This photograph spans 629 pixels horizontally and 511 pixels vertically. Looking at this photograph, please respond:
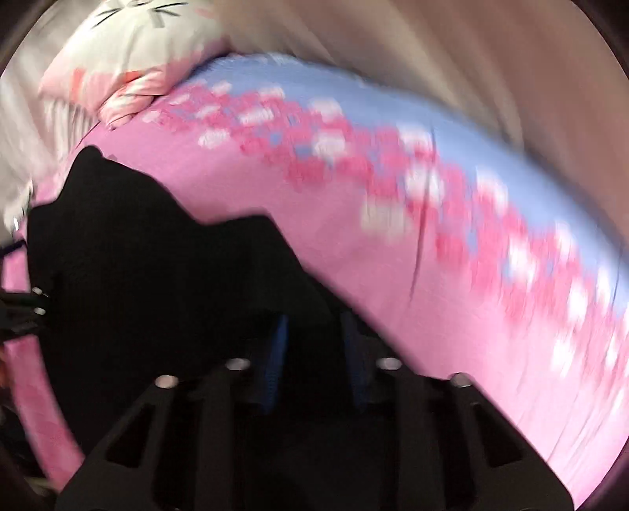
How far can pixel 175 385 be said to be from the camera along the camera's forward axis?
0.205ft

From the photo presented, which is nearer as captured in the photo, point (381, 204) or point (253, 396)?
point (253, 396)

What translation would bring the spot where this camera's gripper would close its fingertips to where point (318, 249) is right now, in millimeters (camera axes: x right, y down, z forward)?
(4, -45, 38)

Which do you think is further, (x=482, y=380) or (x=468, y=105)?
(x=468, y=105)

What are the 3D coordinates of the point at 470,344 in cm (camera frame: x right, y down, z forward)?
(10.3, 5.3, 12.4)

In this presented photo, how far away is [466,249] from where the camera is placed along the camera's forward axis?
158 mm

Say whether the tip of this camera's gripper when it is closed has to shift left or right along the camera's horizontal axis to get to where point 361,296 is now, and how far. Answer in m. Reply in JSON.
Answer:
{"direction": "right", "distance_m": 0.031}

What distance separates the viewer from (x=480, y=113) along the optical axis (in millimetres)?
161

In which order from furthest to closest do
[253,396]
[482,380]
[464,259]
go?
[464,259] > [482,380] > [253,396]

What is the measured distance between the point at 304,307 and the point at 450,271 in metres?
0.107

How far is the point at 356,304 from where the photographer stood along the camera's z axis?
146 mm

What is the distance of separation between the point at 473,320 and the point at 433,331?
32mm

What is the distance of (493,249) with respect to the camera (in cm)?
15.6

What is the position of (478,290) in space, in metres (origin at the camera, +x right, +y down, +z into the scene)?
(0.120, 0.021, 0.141)

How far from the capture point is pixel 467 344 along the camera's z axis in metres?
0.124

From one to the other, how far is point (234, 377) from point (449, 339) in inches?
4.98

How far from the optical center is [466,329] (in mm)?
129

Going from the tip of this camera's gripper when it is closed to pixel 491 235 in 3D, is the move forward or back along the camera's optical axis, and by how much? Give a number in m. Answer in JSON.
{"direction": "forward", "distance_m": 0.033}

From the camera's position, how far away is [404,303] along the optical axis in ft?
0.471

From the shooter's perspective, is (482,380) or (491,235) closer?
(482,380)

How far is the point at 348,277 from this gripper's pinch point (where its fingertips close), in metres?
0.043

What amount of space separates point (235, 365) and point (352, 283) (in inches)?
3.80

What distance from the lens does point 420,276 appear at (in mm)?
152

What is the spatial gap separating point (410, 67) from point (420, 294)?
230 mm

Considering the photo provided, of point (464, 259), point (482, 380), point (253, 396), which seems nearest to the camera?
point (253, 396)

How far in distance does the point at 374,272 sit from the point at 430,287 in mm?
41

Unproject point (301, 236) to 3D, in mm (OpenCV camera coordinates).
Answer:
(-7, -17, 174)
